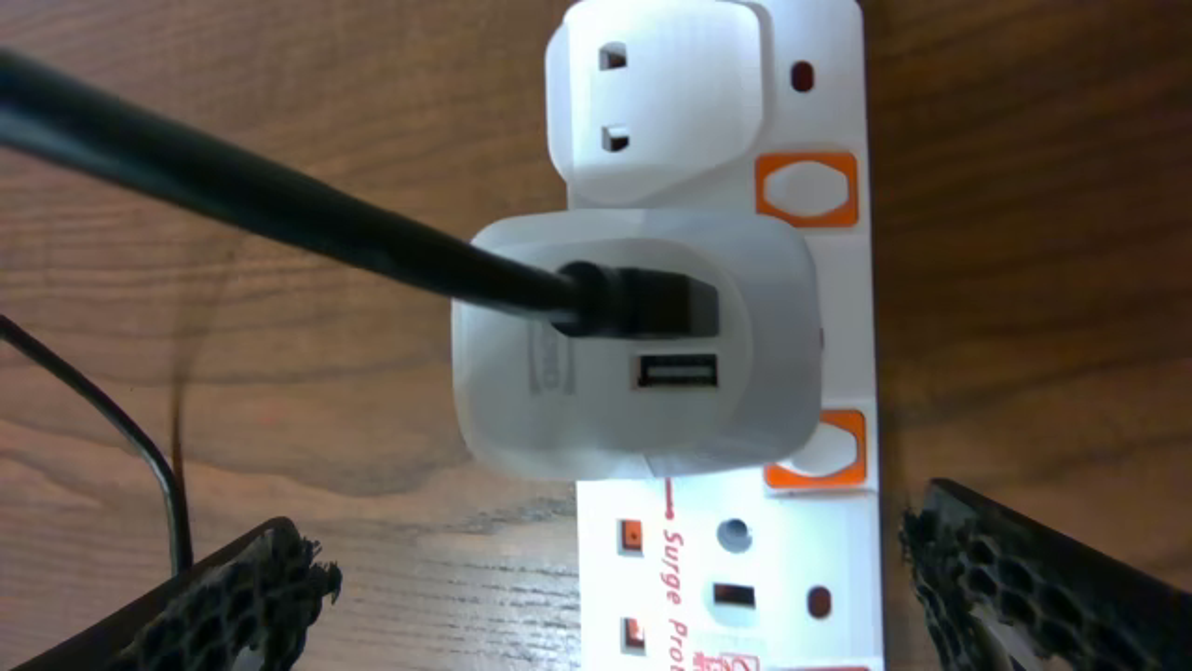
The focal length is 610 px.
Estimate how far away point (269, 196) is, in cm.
3.9
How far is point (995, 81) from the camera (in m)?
0.136
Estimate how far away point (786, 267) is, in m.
0.098
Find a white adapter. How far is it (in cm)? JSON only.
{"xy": [585, 409], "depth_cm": 10.4}
